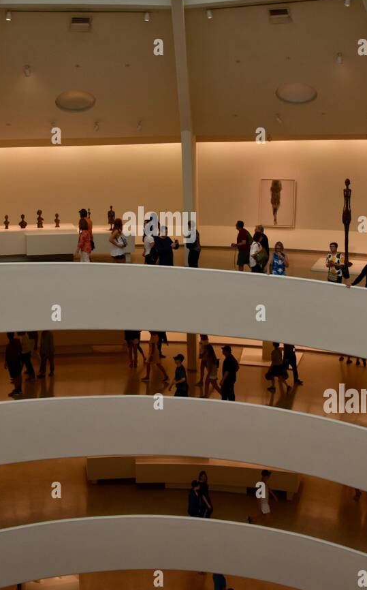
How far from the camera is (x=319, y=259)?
24.8 meters

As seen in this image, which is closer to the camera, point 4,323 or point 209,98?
point 4,323

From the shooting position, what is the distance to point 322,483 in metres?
24.5

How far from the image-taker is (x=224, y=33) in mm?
22033

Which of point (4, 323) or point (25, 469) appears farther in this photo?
point (25, 469)

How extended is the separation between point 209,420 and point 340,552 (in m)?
4.61

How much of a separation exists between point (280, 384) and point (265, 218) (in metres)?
7.35

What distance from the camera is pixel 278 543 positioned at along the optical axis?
21343 millimetres

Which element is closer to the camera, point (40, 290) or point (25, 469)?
point (40, 290)

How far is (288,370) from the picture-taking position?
2480cm

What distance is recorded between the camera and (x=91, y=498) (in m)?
23.7

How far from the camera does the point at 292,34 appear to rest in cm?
2161

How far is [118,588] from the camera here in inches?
954

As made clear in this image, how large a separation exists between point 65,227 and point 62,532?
9960 mm

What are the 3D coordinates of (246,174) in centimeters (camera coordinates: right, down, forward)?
(226, -434, 2873)

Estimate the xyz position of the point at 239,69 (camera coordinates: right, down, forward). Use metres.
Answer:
(1.63, -6.56, 23.04)

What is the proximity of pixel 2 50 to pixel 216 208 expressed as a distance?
1022 cm

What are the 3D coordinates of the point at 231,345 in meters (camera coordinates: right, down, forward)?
(1.65, 1.75, 27.85)

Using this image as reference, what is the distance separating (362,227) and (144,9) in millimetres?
10218

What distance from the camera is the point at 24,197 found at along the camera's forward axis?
2796cm

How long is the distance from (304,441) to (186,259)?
21.3 feet
